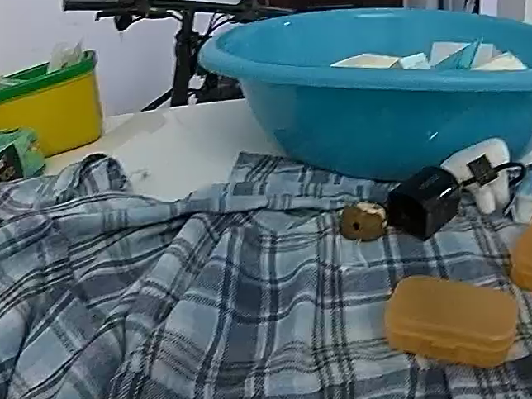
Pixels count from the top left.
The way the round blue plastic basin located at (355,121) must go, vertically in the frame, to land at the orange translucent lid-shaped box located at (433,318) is down.
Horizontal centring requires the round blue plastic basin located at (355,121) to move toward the left.
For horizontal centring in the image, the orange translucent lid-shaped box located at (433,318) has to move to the left.
